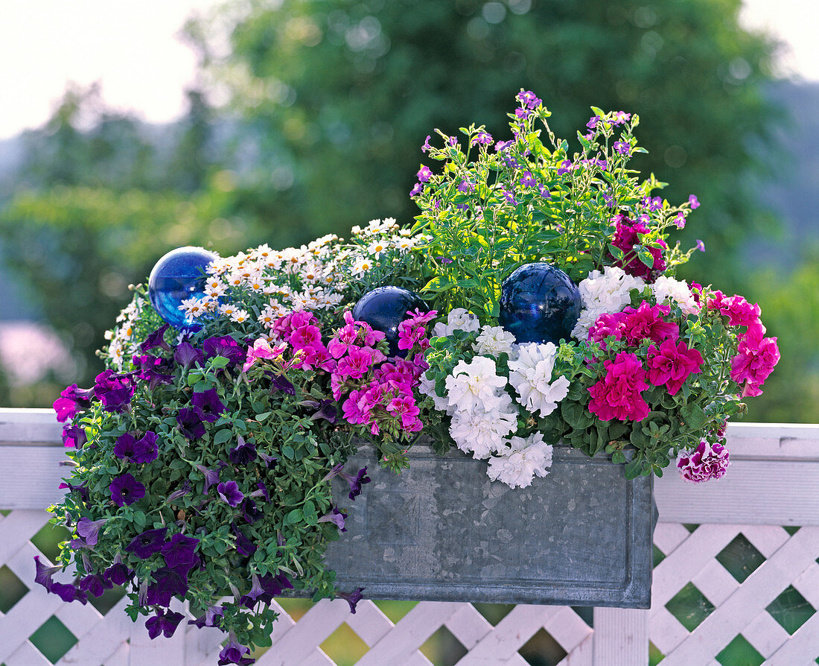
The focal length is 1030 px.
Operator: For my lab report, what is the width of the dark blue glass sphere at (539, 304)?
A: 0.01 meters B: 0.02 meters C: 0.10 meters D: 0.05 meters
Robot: C
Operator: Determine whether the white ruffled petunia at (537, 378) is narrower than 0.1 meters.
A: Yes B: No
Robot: A
